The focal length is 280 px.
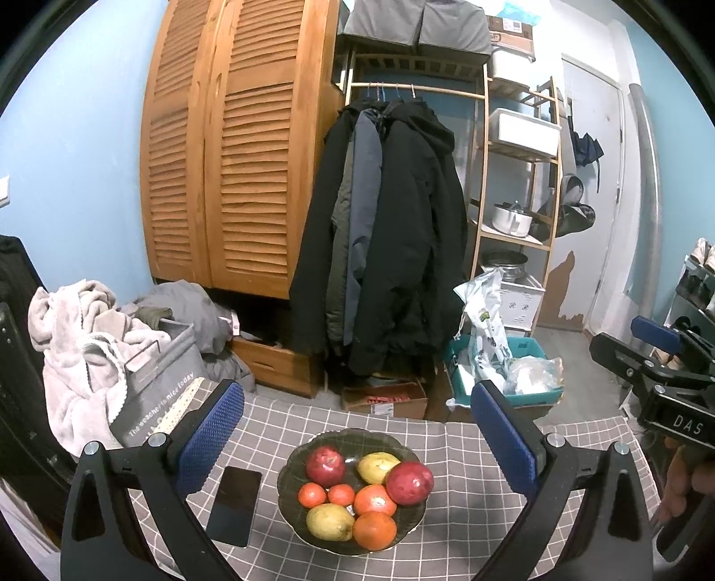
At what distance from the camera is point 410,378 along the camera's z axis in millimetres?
1005

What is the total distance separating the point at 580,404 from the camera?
975 millimetres

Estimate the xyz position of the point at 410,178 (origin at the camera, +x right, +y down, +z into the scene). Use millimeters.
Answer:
(136, -304, 618)

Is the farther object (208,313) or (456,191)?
(456,191)

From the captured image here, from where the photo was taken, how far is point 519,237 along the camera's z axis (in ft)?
2.675

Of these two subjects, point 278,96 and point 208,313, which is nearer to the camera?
point 278,96

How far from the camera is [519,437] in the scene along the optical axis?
0.066 m

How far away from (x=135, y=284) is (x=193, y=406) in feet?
2.536

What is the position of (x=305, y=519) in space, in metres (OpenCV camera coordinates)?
(-0.076, 0.335, 0.318)

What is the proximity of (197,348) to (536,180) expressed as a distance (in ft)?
4.460

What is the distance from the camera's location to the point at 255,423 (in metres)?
0.505

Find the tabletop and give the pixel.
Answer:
(465, 541)

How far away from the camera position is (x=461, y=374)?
744mm

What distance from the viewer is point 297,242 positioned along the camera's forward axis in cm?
76.9

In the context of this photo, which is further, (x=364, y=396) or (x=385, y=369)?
(x=385, y=369)

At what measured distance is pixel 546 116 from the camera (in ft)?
2.445

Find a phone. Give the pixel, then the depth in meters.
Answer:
(235,505), 0.332 meters

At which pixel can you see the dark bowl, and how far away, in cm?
[358, 440], 47.2 cm

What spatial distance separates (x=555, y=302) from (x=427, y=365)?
132.7cm

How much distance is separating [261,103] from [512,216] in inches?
34.58
